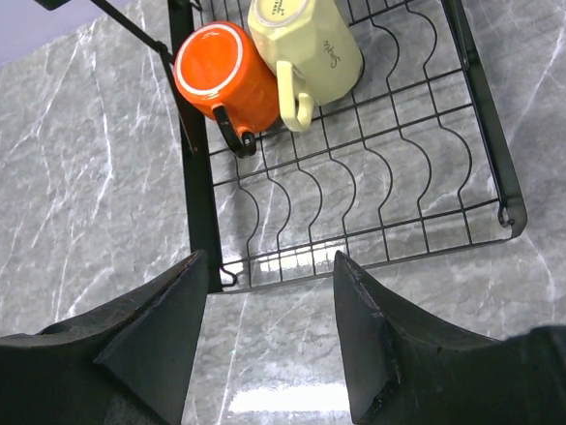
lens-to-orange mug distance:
34 centimeters
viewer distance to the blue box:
no blue box in this image
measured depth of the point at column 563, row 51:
34 centimeters
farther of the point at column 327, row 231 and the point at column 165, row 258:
the point at column 165, row 258
